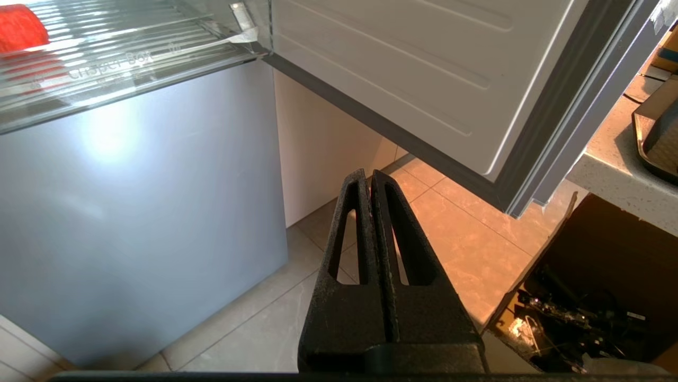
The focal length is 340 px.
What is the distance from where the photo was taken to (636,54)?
10.35 inches

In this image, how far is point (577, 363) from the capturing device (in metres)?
0.992

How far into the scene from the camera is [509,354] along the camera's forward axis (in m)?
1.032

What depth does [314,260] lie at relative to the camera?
125.1 centimetres
